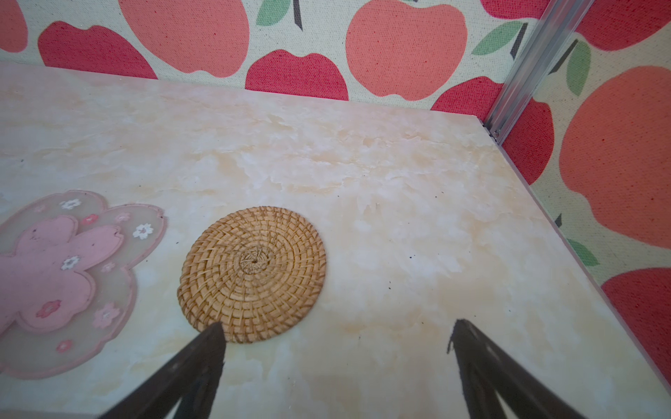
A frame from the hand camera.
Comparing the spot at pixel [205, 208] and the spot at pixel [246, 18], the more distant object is the spot at pixel [246, 18].
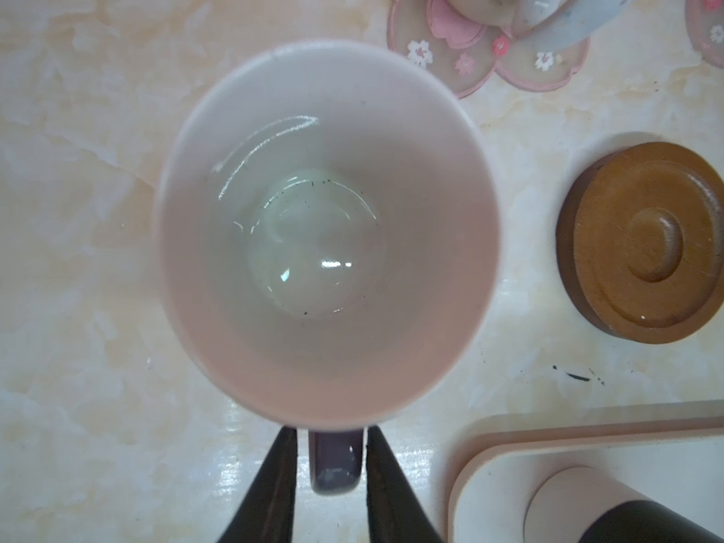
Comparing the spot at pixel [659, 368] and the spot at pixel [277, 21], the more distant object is the spot at pixel [659, 368].
